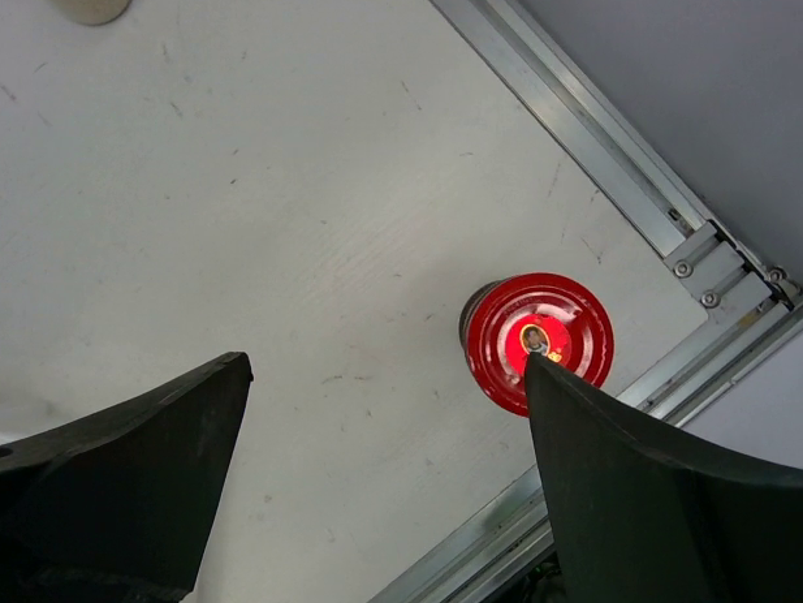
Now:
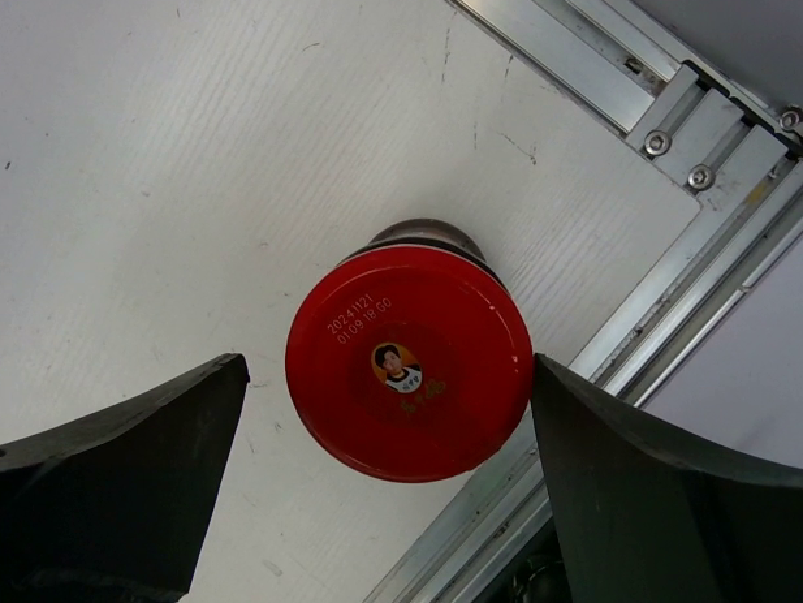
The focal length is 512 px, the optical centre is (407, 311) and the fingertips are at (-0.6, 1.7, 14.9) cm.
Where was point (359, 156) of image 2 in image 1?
[481, 231]
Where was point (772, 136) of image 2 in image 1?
[762, 282]
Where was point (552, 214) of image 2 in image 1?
[605, 299]
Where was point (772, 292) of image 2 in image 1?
[751, 388]
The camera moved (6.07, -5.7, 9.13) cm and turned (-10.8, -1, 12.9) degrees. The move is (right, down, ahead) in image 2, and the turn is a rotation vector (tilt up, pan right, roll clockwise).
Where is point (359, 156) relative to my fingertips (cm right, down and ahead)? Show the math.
In image 1: (481, 231)
Lens distortion: small
Without the rotation = (481, 231) rotated by (10.8, 1, -12.9) degrees = (462, 112)
Parallax in x = 462 − 359 = 103 px
Pixels from centre = 462 − 407 = 55 px
Depth = (focal length × move right − pixels from centre × move ahead) ÷ parallax = (512 × 6.07 − 55 × 9.13) ÷ 103 = (3107.84 − 502.15) ÷ 103 = 2605.69 ÷ 103 = 25.3 cm
Right of the camera = (x − centre x) × depth ÷ focal length = (359 − 407) × 25.3 ÷ 512 = -2.4 cm
Down from the camera = (y − centre y) × depth ÷ focal length = (156 − 311) × 25.3 ÷ 512 = -7.7 cm
Offset = (right, down, depth) − fingertips = (-2.4, -7.7, 25.3) − (-0.6, 1.7, 14.9) = (-1.8, -9.4, 10.4) cm
Is that point where the fingertips would close? no
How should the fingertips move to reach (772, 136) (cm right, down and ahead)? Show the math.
In image 1: (762, 282)
Lens distortion: small
Without the rotation = (762, 282) rotated by (10.8, 1, -12.9) degrees = (764, 97)
Parallax in y = 97 − 136 = -39 px
Pixels from centre = 97 − 311 = -214 px
Depth = (focal length × move down − pixels from centre × move ahead) ÷ parallax = (512 × (-5.7) − (-214) × 9.13) ÷ (-39) = (-2918.4 − (-1953.82)) ÷ (-39) = -964.58 ÷ (-39) = 24.7 cm
Right of the camera ≈ 17.9 cm
Down from the camera ≈ -8.6 cm
Offset = (right, down, depth) − fingertips = (17.9, -8.6, 24.7) − (-0.6, 1.7, 14.9) = (18.5, -10.3, 9.8) cm
Is that point where the fingertips would close? no
